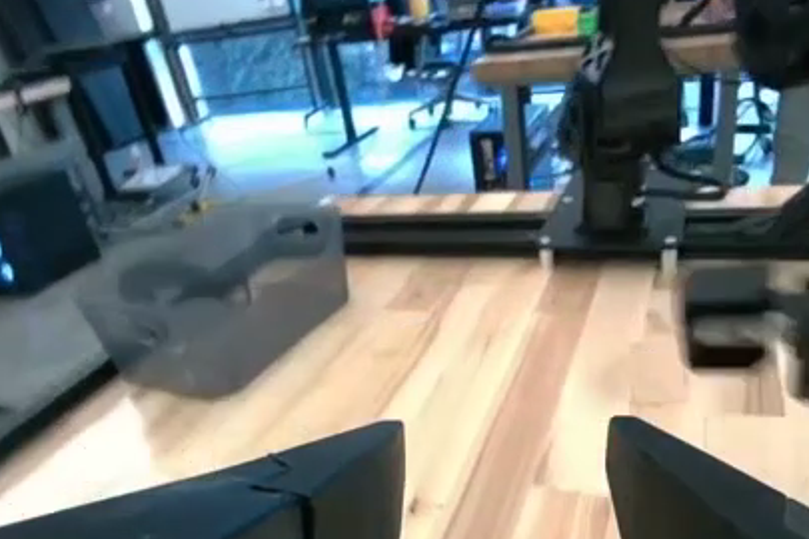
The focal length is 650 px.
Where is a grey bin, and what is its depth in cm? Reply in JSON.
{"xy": [208, 272], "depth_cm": 62.3}
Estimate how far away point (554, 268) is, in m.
0.593
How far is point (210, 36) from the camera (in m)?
4.777
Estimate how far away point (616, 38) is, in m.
0.486
